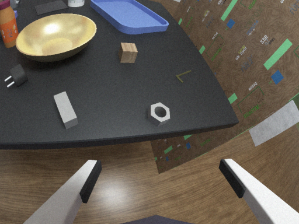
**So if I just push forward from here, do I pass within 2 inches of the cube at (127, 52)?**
No

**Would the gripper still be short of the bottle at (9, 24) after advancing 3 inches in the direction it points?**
Yes

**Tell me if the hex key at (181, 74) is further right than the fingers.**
Yes

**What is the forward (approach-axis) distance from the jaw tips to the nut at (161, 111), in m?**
0.160 metres

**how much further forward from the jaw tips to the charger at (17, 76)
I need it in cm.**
10.2 centimetres

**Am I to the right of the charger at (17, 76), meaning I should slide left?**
Yes

